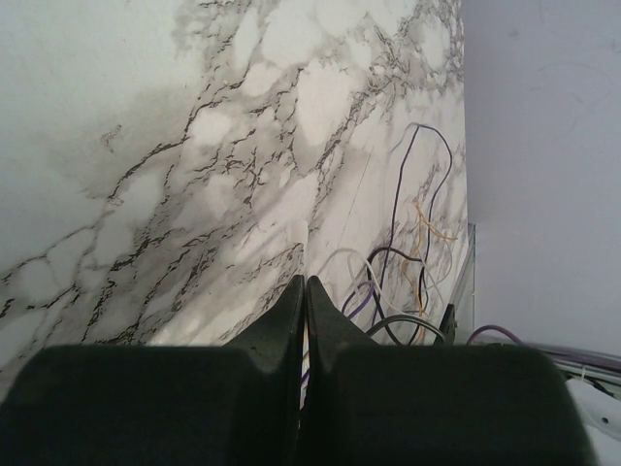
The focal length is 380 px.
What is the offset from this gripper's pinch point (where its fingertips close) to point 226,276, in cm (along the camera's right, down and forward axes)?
(-2.9, 0.0, 1.0)

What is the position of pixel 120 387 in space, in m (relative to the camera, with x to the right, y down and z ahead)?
(-0.016, 0.013, 0.031)

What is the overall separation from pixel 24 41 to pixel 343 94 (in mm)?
173

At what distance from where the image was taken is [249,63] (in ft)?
0.529

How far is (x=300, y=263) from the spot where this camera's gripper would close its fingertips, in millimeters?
58

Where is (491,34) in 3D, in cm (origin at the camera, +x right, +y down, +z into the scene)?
(26.2, -28.9, 54.4)

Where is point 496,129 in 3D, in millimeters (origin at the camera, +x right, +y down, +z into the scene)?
(299, -168, 605)

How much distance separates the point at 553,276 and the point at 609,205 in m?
0.158

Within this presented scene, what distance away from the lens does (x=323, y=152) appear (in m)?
0.219

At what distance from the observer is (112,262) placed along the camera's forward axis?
0.117m

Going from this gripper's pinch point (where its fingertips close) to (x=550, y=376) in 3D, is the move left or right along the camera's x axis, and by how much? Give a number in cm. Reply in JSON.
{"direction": "right", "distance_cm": 2.7}

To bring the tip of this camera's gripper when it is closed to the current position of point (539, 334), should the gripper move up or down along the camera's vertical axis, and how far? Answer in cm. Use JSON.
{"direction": "down", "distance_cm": 18.3}

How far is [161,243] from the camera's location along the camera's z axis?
13.2 cm

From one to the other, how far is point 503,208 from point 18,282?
706mm

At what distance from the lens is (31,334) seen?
0.099 m

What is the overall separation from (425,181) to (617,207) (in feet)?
1.305

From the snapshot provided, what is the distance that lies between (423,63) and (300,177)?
9.47 inches

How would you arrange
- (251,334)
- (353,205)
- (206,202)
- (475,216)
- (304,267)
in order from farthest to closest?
(475,216) > (353,205) > (304,267) > (206,202) > (251,334)

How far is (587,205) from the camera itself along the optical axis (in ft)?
1.962

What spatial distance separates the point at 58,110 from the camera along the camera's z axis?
0.101 m

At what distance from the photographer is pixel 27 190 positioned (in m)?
0.096

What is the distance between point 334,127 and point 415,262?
21.1cm

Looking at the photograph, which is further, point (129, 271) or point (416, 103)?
point (416, 103)

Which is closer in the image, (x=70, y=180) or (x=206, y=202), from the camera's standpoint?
(x=70, y=180)

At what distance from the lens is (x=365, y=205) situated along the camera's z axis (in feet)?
0.902

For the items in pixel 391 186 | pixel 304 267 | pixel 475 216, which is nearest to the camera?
pixel 304 267

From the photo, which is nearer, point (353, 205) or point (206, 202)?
point (206, 202)
